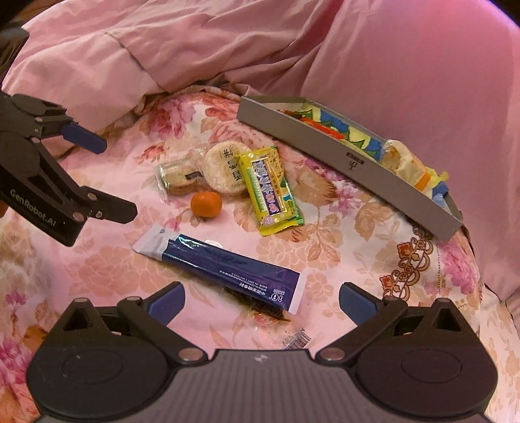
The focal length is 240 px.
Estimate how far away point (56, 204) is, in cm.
9.1
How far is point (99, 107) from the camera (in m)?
0.260
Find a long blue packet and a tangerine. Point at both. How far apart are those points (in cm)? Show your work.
Long blue packet: at (221, 265), depth ≈ 21.2 cm
Tangerine: at (206, 204), depth ≈ 25.6 cm
Offset across the image ≈ 6.4 cm
Depth offset = 25.6 - 21.2 = 4.4 cm
Straight-line distance = √(offset across the image² + depth offset²) = √(6.4² + 4.4²) = 7.8 cm
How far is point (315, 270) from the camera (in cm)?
25.1
